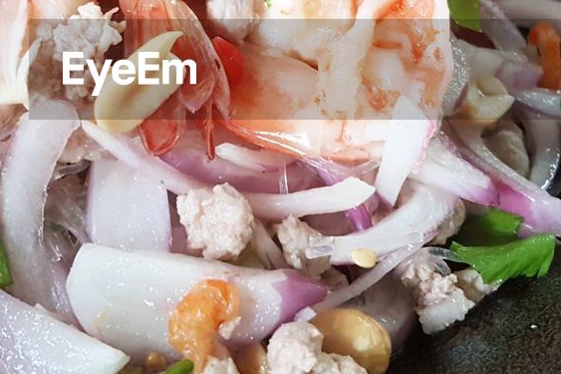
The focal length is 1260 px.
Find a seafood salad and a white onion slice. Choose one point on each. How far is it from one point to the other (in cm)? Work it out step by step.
Seafood salad: at (168, 134), depth ≈ 18.9 cm
White onion slice: at (259, 200), depth ≈ 19.5 cm
Gap across the image ≈ 1.7 cm
Depth gap = 19.5 - 18.9 = 0.6 cm
Total distance = sqrt(gap across the image^2 + depth gap^2) = sqrt(1.7^2 + 0.6^2) = 1.8 cm
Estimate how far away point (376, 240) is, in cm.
19.1
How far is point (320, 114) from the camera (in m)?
0.191
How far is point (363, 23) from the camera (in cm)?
19.0
